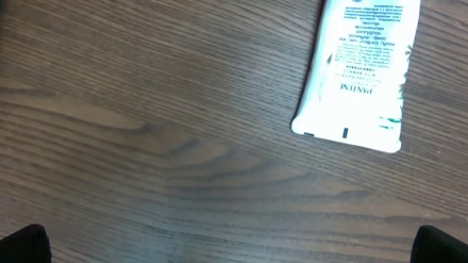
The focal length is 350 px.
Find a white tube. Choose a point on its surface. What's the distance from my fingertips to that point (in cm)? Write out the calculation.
Where the fingertips would meet: at (221, 246), depth ≈ 9.5 cm
White tube: at (349, 113), depth ≈ 24.0 cm
Ahead = object depth − fingertip depth = 24.0 − 9.5 = 14.5 cm
Right of the fingertips ≈ 8.7 cm
Down from the fingertips ≈ -4.1 cm
Distance = √(ahead² + right² + down²) = √(14.5² + 8.7² + (-4.1)²) = 17.4 cm
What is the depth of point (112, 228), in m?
0.278
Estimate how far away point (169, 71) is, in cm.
26.8
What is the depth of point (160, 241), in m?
0.278
